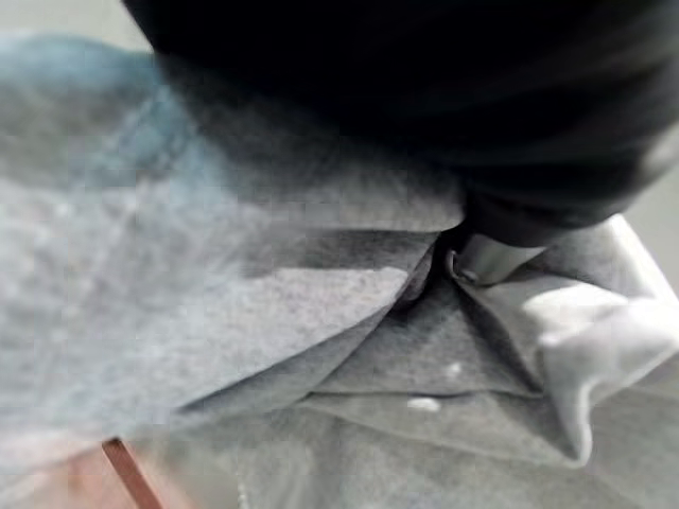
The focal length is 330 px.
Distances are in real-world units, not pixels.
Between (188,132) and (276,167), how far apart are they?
17mm

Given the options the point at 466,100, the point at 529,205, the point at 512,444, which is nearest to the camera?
the point at 466,100

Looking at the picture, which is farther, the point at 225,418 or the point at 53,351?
the point at 225,418

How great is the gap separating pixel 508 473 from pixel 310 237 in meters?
0.094

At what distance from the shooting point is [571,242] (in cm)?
9.2

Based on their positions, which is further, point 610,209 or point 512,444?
point 512,444

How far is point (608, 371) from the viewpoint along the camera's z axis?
0.083m

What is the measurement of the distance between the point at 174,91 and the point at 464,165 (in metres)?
0.055

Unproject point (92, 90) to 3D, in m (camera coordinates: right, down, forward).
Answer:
(-0.041, -0.030, 0.053)

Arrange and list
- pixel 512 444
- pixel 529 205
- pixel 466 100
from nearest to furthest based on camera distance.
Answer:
pixel 466 100
pixel 529 205
pixel 512 444

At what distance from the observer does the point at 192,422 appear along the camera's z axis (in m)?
0.089

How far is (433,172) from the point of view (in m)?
0.073

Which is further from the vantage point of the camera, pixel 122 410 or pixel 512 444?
pixel 512 444

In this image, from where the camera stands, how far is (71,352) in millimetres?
57

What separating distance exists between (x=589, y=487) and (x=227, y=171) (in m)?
0.143

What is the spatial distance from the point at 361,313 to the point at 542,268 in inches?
2.23

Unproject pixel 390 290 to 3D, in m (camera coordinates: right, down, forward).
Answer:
(0.011, 0.004, 0.083)

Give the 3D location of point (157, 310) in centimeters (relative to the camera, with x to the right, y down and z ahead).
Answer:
(-3.8, 0.7, 6.8)

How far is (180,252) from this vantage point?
0.065m

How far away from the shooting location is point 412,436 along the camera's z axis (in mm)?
103

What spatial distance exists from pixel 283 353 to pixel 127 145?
0.055m

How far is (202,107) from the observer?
0.063m

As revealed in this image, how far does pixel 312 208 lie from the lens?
6.8 cm
